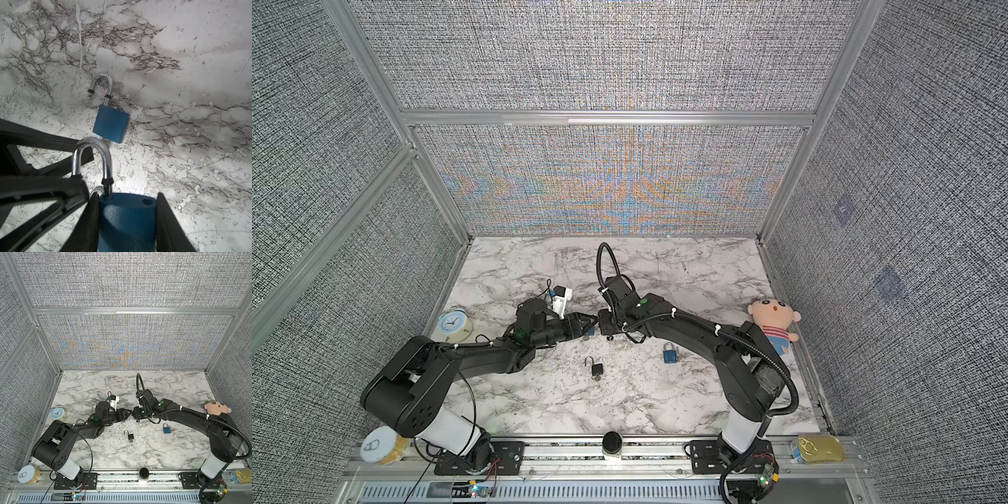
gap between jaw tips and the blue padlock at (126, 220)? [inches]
0.5 in
